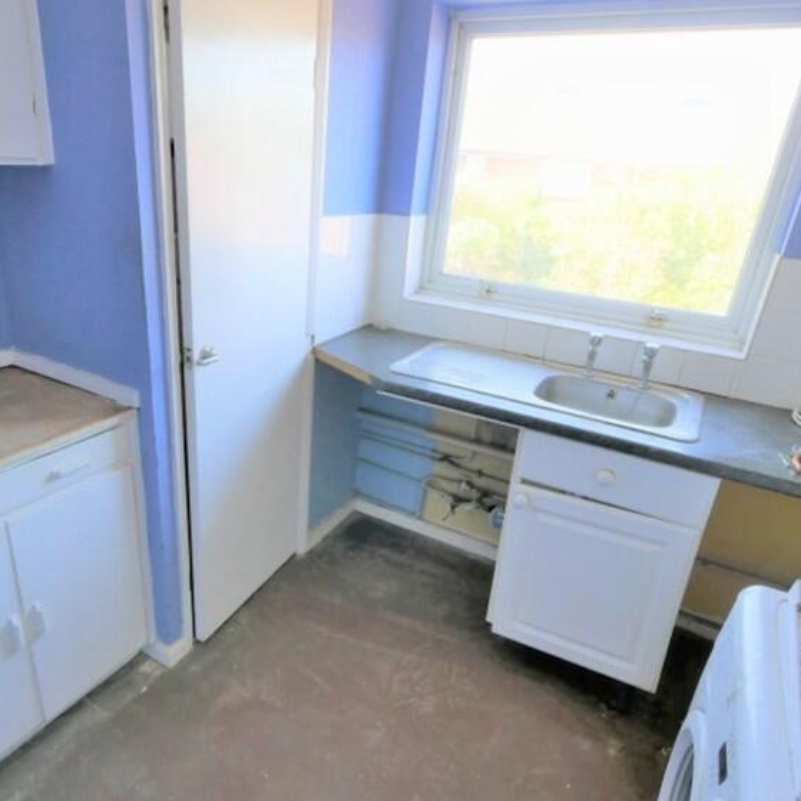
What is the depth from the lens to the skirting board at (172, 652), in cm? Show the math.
Edges: (144, 652), (193, 649)
Real size across the line of sight ≈ 16.1 cm
Size in pixels = sqrt((193 - 144)^2 + (652 - 649)^2) = 49 px
Focal length ≈ 590 px
Distance = focal length * real size / size in pixels = 590 * 16.1 / 49 = 193.9 cm
